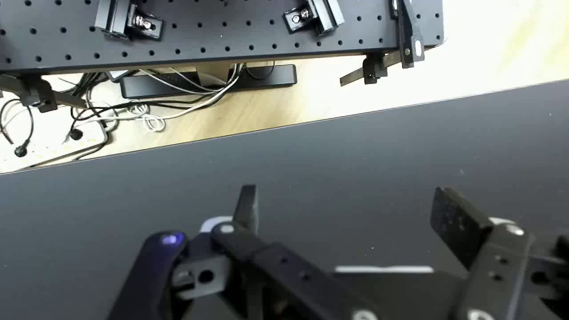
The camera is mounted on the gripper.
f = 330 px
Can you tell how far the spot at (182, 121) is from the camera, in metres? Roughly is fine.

1.32 m

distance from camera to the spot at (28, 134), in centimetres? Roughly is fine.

121 cm

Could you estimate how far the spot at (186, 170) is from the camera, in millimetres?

440 mm

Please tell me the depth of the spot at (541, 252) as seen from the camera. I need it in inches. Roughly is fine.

4 in

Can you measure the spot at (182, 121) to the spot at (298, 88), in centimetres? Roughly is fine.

50 cm

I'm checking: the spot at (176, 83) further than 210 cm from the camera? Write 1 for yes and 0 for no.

0

